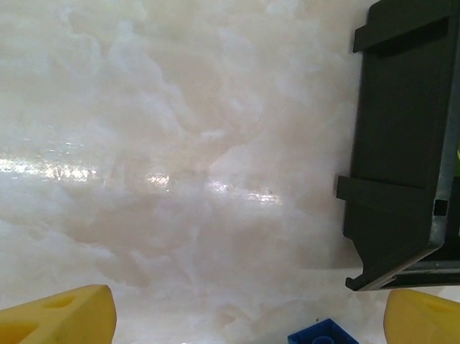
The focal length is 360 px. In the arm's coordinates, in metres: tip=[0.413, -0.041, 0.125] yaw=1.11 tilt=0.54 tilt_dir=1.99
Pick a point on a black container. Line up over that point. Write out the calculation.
Black container: pixel (425, 226)
Spot straight below the gripper: (178, 229)
Offset right in the picture ≈ 0.093 m
Offset up in the picture ≈ 0.010 m
Picture right, in the arm's axes = (cos(yaw), sin(yaw)) = (cos(1.11), sin(1.11)) = (0.445, 0.896)
Picture up, in the arm's axes = (-sin(yaw), cos(yaw)) = (-0.896, 0.445)
Move = offset right * picture right + offset up * picture up = 0.093 * (0.445, 0.896) + 0.010 * (-0.896, 0.445) = (0.032, 0.088) m
Goal = tip + move = (0.413, -0.041) + (0.032, 0.088) = (0.445, 0.047) m
Length of the move = sqrt(0.032^2 + 0.088^2) = 0.094 m
Lined up before moving (within 0.02 m)? 0.094 >= 0.02, so no
